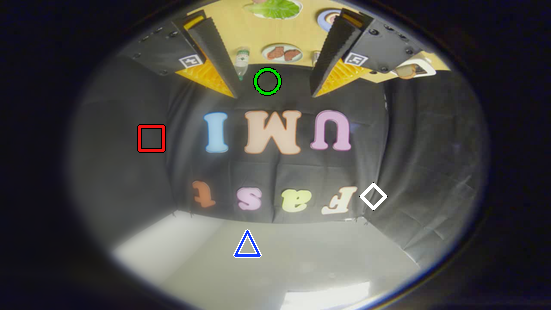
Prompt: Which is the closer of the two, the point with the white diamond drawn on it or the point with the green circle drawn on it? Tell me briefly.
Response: Pretty sure it's the point with the green circle drawn on it.

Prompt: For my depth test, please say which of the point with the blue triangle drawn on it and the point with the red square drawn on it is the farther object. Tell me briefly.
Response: That would be the point with the blue triangle drawn on it.

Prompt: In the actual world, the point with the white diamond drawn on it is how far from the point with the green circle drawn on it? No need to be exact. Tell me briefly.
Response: It's about 56 inches.

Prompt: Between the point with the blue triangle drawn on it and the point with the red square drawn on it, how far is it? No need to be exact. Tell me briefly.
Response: That's roughly 96 inches.

